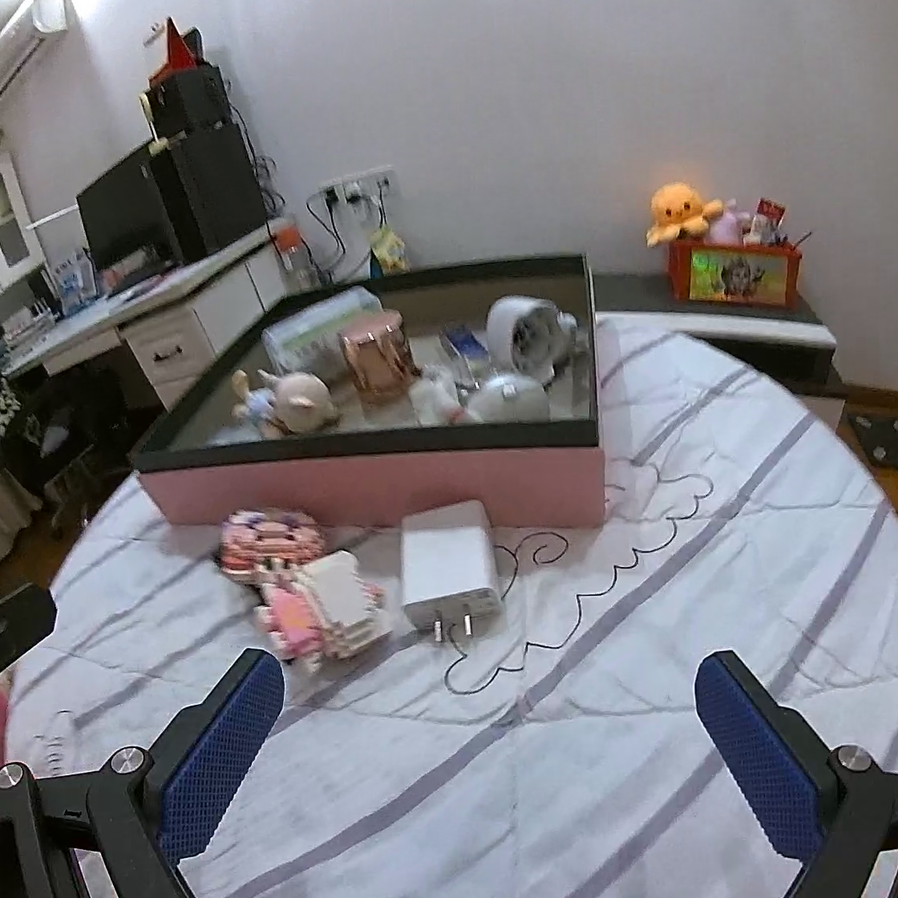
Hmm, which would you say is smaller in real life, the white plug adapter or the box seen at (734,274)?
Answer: white plug adapter
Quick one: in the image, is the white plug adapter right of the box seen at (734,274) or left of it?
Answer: left
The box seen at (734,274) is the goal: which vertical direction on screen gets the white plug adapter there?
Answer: up
